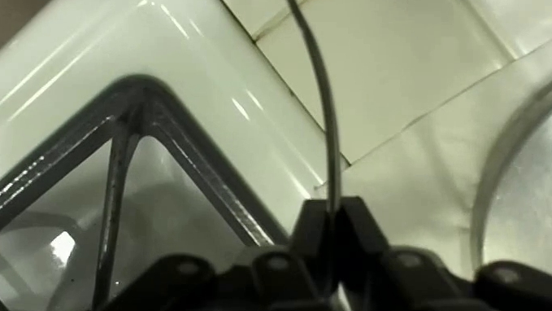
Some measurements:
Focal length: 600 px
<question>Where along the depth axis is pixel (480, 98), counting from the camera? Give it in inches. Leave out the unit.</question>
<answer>10.6</answer>
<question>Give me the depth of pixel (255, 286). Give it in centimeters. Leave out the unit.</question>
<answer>12.3</answer>
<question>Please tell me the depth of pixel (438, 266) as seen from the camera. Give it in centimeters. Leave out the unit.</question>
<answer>12.6</answer>
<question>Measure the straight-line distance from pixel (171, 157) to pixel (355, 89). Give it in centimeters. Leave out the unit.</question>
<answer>9.5</answer>
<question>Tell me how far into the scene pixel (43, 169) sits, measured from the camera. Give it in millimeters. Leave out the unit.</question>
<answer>292</answer>
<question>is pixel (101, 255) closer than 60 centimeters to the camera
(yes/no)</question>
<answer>Yes.</answer>
